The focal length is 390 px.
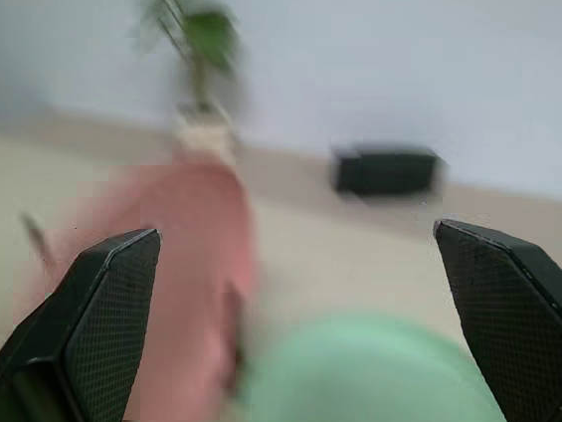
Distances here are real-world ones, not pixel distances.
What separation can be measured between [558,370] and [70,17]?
37.09 inches

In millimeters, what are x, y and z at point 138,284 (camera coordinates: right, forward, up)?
(-32, 86, -16)

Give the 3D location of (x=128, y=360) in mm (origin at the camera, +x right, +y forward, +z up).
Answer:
(-31, 78, -30)

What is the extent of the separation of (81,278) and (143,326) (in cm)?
2.7

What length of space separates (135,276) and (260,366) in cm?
25.1

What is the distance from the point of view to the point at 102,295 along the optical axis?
6.7cm

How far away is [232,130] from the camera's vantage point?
2.175 feet

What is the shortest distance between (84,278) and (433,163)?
0.569 meters

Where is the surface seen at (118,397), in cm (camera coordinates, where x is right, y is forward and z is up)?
(-3.1, 7.2, -3.6)

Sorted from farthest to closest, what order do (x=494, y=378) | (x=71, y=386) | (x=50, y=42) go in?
(x=50, y=42) → (x=494, y=378) → (x=71, y=386)

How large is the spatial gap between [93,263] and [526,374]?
79mm

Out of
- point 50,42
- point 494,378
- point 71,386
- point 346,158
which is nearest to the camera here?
point 71,386

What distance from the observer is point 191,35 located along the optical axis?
1.905 ft

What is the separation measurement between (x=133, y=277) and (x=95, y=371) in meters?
0.022

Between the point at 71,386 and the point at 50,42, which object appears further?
the point at 50,42

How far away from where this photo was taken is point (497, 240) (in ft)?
0.262

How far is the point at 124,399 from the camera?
7.5cm

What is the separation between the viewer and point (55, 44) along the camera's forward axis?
0.801m

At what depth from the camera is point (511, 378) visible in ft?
0.241

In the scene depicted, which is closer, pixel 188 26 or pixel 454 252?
pixel 454 252

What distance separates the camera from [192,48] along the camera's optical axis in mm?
583

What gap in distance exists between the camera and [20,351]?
55mm

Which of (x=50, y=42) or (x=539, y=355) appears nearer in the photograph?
(x=539, y=355)
